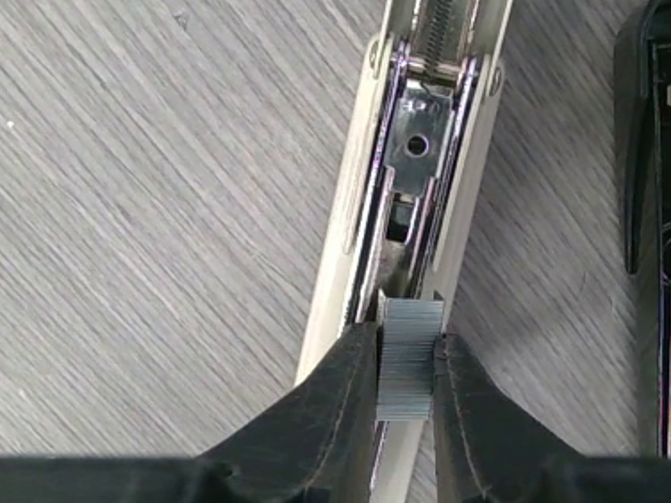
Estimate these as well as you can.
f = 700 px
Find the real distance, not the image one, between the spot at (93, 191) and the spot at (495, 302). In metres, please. It's about 0.105 metres.
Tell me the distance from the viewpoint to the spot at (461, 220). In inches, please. Roughly 6.2 inches.
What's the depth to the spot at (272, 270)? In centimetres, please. 18.2 centimetres, roughly.
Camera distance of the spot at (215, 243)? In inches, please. 7.2 inches or so.
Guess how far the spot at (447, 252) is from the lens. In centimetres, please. Around 15.8 centimetres.
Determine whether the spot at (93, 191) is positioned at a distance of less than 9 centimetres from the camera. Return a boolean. false
